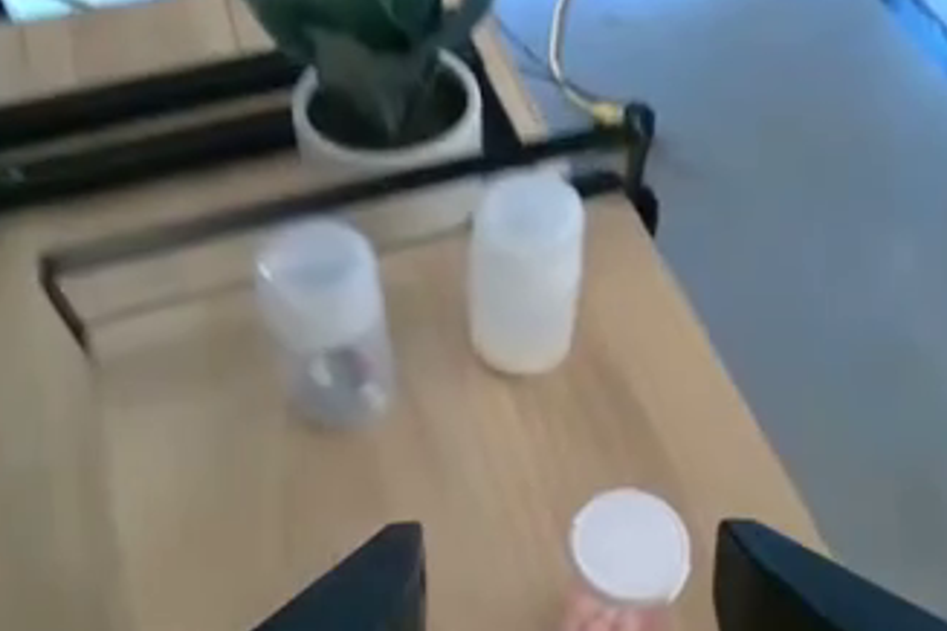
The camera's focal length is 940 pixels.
Query: How far ahead along the tool axis is the pink bottle @ (629, 539) from the TCP? Tell me briefly.
Result: 89 mm or so.
Query: For the TCP to reach the white bottle @ (531, 212), what translation is needed in the TCP frame? Tell me briefly.
Result: Estimate: 1 mm left, 12 mm up and 169 mm forward.
Query: Does the pink bottle @ (629, 539) lie left or right of the jaws? Tell me briefly.
Result: Right.
